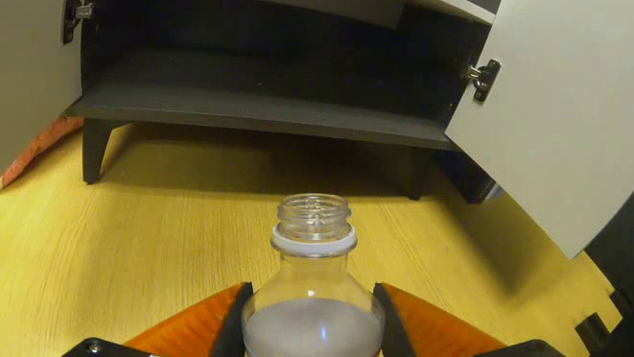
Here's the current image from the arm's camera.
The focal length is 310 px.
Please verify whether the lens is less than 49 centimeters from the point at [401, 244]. yes
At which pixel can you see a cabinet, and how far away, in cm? [276, 100], 34 centimeters
